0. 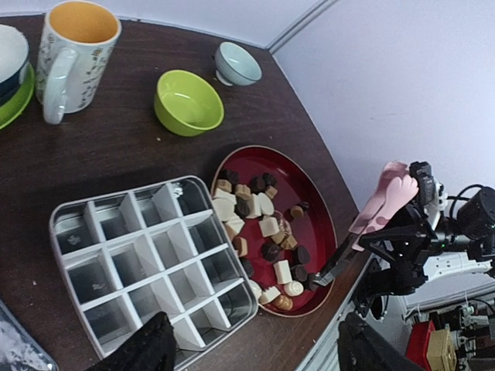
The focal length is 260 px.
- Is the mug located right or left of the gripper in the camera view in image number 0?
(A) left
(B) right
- A
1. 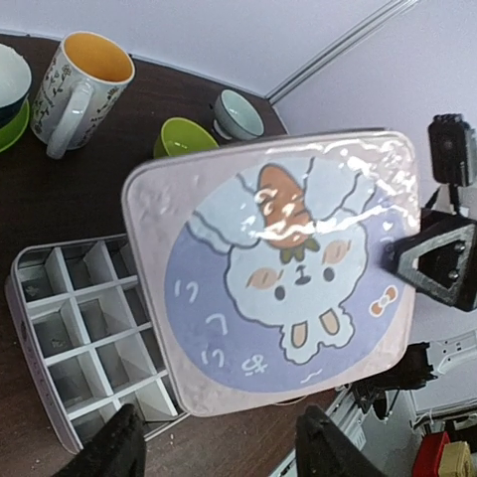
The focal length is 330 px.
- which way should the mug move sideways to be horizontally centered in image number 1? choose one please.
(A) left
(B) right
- B
